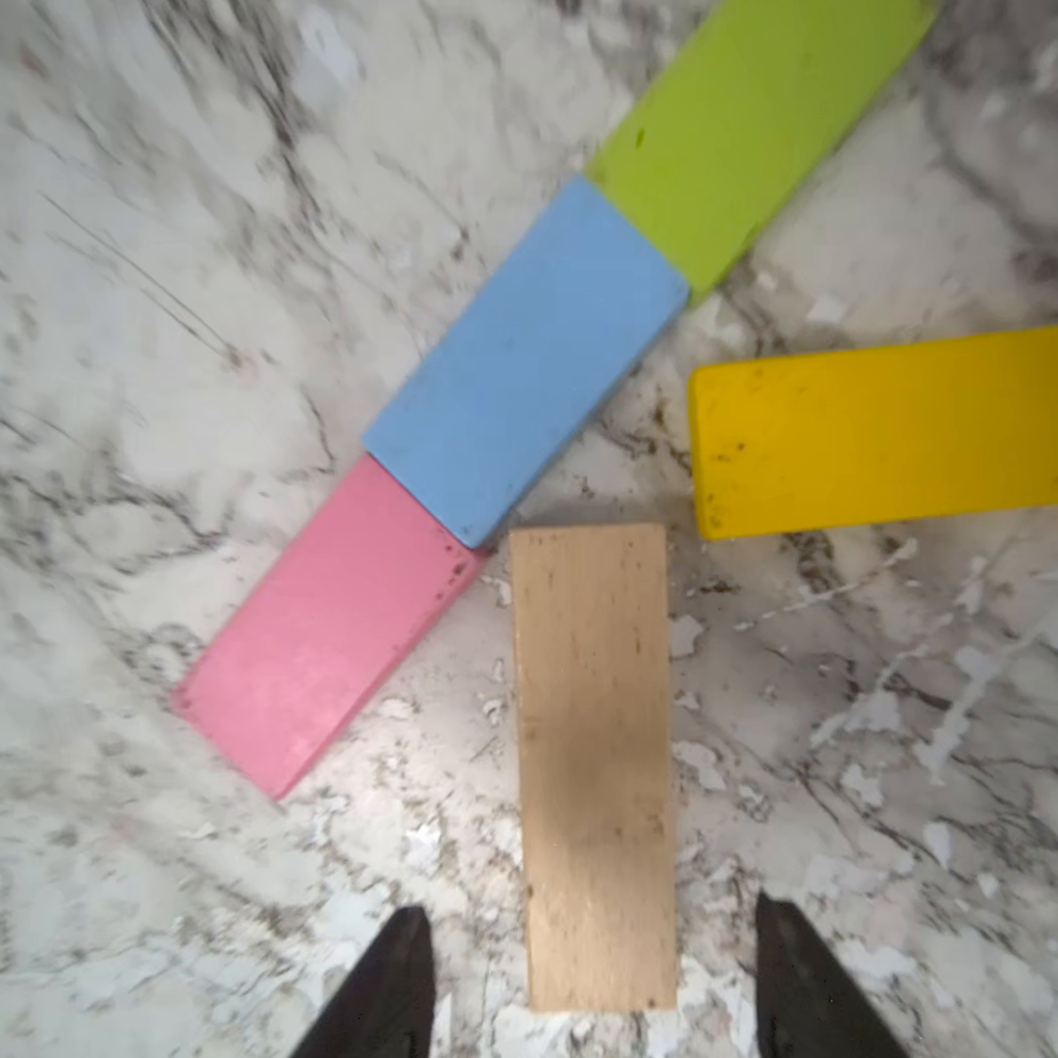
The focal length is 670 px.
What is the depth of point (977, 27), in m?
0.128
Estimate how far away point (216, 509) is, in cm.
13.9
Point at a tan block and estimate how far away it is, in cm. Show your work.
Location: (593, 762)
Opposite edges: (585, 526), (605, 1012)
Size in pixels = sqrt((605 - 585)^2 + (1012 - 526)^2) = 486 px
True size ≈ 8.8 cm
Depth = focal length * true size / size in pixels = 670 * 8.8 / 486 = 12.1 cm
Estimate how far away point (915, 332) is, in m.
0.134
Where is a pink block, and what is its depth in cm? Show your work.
Location: (329, 637)
Opposite edges: (222, 754), (424, 510)
Size in pixels = sqrt((424 - 222)^2 + (754 - 510)^2) = 317 px
True size ≈ 5.9 cm
Depth = focal length * true size / size in pixels = 670 * 5.9 / 317 = 12.5 cm
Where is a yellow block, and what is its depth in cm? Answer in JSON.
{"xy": [950, 423], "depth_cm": 12.1}
